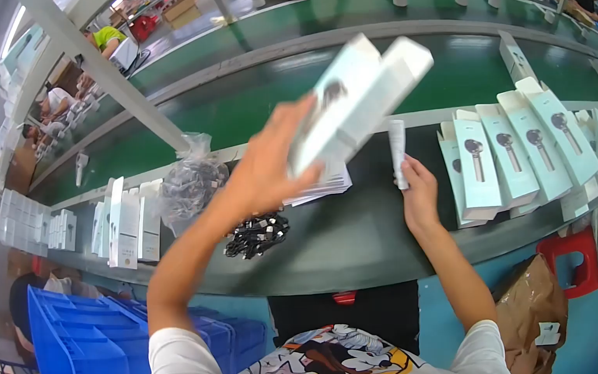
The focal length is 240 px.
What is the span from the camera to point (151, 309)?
10.45 inches

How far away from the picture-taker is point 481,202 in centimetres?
26.9

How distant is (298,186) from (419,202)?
21.0 cm

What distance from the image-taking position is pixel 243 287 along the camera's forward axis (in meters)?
0.45

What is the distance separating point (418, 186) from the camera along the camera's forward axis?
0.35m

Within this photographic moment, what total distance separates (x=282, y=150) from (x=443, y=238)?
0.911 feet

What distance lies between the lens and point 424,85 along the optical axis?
540 mm

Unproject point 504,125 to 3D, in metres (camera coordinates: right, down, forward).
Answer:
(0.364, -0.105, 0.296)

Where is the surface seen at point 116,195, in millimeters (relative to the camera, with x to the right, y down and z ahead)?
(-474, 25, 487)

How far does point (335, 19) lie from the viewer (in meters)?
1.16

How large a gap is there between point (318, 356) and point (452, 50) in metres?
0.83

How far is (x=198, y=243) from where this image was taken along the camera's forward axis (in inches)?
10.40

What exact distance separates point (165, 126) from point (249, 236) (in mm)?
278

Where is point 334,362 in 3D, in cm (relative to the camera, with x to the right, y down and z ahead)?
(5.3, 26.2, 28.2)

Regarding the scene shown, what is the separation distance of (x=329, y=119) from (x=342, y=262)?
11.27 inches

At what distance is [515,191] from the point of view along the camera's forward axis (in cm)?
25.4

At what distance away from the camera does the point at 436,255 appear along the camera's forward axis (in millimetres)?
323

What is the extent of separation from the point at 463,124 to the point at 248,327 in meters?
1.29
